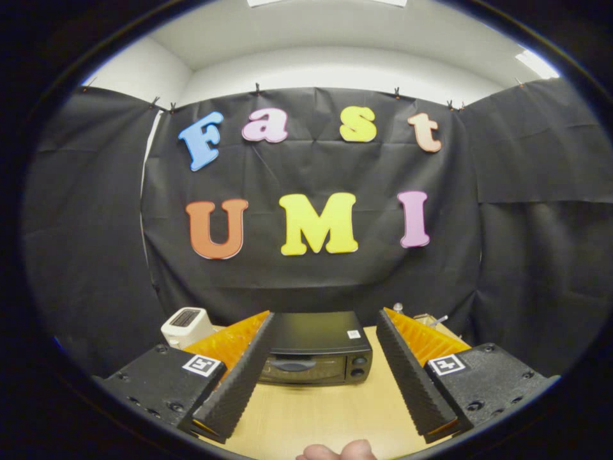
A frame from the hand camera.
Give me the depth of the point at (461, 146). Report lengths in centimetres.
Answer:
Estimated at 94.1 centimetres.
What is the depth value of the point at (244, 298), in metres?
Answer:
Depth: 0.884 metres.
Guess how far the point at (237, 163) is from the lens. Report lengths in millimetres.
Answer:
The camera is 944 millimetres from the point at (237, 163).
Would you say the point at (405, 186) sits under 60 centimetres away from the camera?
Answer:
No.
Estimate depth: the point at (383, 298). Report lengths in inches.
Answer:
35.1 inches.
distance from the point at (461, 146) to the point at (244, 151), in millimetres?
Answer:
Looks like 1273 millimetres.
